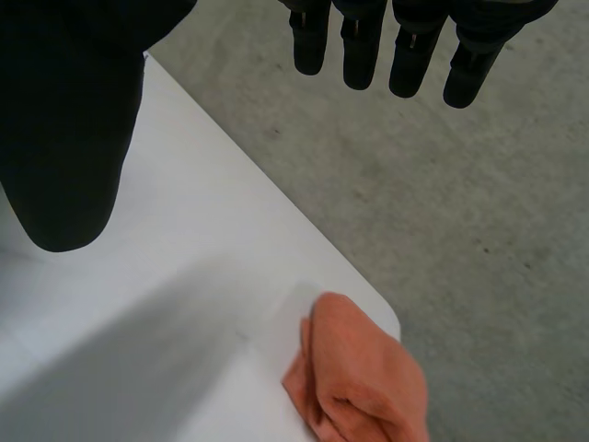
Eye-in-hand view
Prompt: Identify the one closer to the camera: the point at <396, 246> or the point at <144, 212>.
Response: The point at <144, 212>.

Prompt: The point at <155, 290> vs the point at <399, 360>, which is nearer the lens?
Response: The point at <155, 290>.

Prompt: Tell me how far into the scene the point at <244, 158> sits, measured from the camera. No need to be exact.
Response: 28 inches.

